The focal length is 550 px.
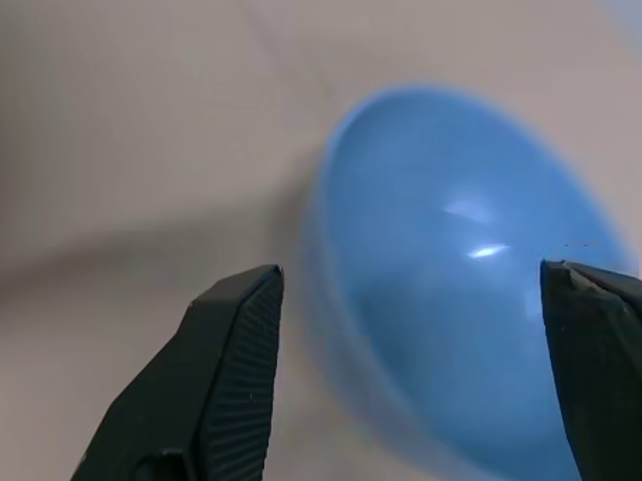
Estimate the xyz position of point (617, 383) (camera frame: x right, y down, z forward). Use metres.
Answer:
(0.039, 0.019, 0.070)

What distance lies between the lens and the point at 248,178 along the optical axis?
0.619ft

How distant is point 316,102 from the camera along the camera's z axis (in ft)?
0.736

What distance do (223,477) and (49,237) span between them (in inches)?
4.32

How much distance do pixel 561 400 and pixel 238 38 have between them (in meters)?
0.183

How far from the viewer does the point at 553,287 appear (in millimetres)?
93

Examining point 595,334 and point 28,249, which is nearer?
point 595,334

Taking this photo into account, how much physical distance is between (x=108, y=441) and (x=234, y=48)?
7.17 inches

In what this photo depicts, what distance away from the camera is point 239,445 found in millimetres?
75

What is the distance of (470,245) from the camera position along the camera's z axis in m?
0.220

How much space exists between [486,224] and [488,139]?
0.036 meters

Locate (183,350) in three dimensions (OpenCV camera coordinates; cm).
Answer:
(-1.7, 1.4, 7.2)

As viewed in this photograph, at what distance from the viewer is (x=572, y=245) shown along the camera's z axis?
22.6 centimetres

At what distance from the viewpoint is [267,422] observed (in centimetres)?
9.1

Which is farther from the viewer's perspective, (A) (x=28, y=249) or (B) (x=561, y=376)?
(A) (x=28, y=249)

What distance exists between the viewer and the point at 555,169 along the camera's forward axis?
0.752 feet

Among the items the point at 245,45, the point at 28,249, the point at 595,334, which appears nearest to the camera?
the point at 595,334
